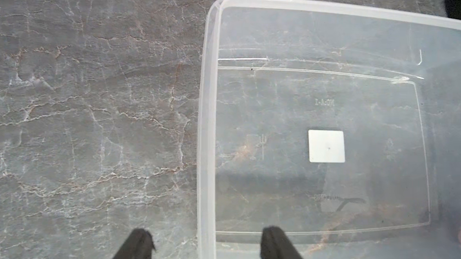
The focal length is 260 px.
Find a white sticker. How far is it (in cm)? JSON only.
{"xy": [326, 146], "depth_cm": 27.2}
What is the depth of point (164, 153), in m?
0.24
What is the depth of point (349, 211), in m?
0.27
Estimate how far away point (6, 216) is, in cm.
21.3
